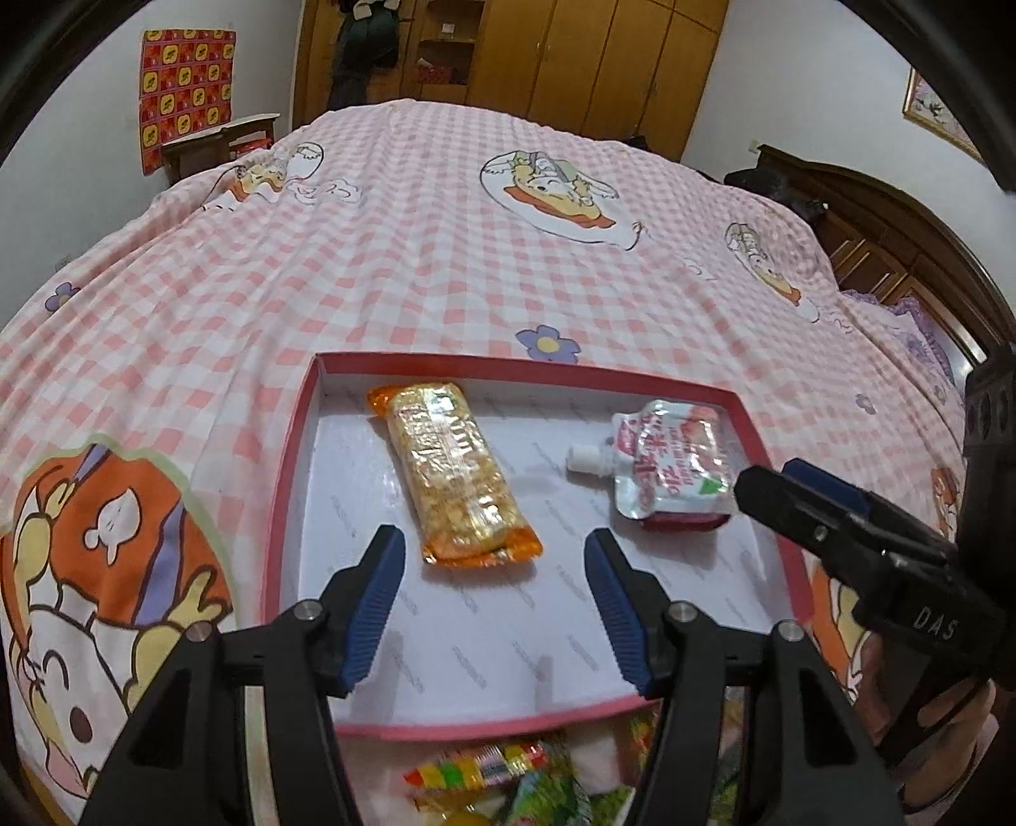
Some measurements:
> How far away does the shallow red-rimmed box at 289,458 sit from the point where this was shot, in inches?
6.1
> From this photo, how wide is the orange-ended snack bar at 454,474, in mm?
43
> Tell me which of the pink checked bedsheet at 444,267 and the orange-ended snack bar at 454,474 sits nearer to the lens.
orange-ended snack bar
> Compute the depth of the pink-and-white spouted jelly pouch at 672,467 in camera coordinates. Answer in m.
0.189
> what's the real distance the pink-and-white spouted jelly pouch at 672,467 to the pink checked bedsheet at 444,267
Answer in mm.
258
